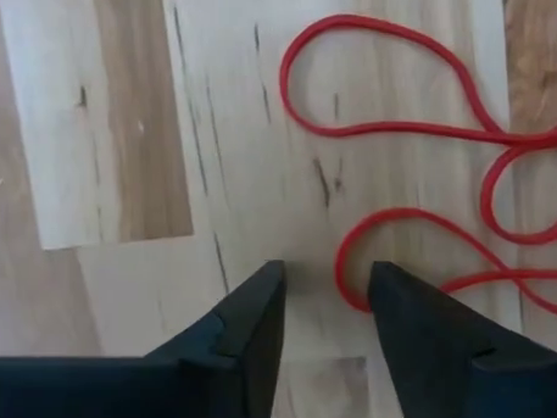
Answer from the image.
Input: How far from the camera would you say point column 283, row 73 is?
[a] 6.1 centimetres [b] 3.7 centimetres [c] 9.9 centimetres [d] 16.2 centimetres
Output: [c] 9.9 centimetres
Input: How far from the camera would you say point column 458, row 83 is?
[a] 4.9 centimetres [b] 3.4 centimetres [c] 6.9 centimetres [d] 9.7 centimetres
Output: [d] 9.7 centimetres
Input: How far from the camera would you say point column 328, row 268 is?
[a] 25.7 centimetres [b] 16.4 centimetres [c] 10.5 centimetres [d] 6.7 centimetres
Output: [c] 10.5 centimetres
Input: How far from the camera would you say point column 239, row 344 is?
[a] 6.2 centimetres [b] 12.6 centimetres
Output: [a] 6.2 centimetres
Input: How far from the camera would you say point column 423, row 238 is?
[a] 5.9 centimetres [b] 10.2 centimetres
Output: [b] 10.2 centimetres
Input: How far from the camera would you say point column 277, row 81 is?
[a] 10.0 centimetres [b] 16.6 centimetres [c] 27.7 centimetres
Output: [a] 10.0 centimetres
